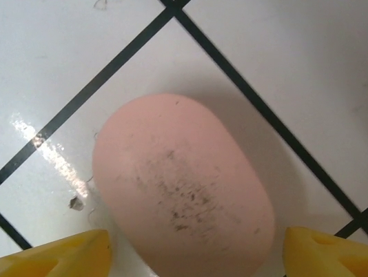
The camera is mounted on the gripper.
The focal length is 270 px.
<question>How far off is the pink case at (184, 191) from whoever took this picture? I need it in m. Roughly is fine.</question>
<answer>About 0.07 m from the camera.</answer>
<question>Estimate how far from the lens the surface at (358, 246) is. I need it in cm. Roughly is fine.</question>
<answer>Its depth is about 7 cm.</answer>
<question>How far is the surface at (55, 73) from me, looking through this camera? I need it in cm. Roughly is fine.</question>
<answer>Maybe 10 cm.</answer>
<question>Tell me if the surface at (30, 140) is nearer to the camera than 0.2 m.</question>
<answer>Yes.</answer>
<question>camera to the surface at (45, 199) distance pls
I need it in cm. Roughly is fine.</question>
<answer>Close to 10 cm.</answer>
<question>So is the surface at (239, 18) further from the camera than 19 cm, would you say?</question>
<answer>No.</answer>
